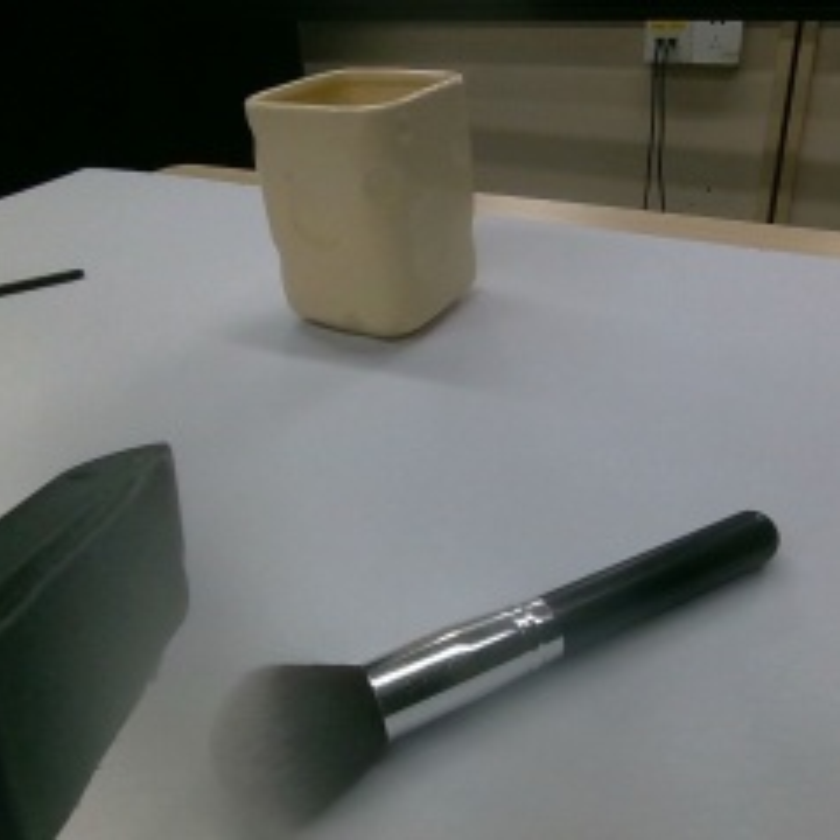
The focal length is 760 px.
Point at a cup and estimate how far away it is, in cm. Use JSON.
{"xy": [358, 131], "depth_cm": 30.7}
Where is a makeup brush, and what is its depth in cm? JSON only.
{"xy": [313, 726], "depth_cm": 16.9}
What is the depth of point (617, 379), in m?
0.327
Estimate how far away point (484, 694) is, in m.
0.192
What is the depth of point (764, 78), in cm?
135.5
